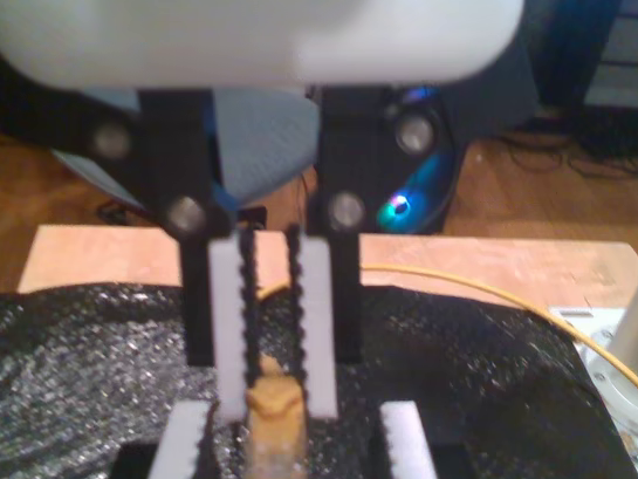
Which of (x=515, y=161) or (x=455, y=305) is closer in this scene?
(x=455, y=305)

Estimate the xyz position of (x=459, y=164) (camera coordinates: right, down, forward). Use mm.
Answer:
(378, -201, 1934)

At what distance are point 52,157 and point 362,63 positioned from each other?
7.239 feet

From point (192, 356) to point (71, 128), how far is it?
5.5cm

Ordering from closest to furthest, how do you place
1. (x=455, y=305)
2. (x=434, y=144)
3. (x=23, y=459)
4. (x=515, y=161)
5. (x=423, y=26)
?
(x=423, y=26), (x=434, y=144), (x=23, y=459), (x=455, y=305), (x=515, y=161)

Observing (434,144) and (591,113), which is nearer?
(434,144)

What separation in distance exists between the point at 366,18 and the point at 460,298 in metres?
0.46

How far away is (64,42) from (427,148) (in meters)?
0.07

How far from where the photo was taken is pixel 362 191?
149mm

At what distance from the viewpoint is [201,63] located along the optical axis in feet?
0.42

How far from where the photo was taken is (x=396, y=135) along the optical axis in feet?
0.49

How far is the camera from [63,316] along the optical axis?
491 millimetres

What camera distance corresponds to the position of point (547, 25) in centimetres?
264.6

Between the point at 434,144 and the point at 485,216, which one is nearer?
the point at 434,144

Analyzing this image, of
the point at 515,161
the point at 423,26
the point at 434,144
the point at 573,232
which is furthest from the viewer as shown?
the point at 515,161

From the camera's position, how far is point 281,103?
1499 mm

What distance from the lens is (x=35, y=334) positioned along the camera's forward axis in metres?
0.48

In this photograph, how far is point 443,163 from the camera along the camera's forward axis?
1.88m

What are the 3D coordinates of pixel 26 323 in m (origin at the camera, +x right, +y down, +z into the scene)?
(-0.198, 0.057, 0.483)

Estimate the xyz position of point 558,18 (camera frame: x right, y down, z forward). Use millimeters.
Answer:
(864, -796, 2621)

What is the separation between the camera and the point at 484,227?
2248 millimetres

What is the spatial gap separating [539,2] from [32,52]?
272.8cm

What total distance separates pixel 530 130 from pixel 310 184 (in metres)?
1.09
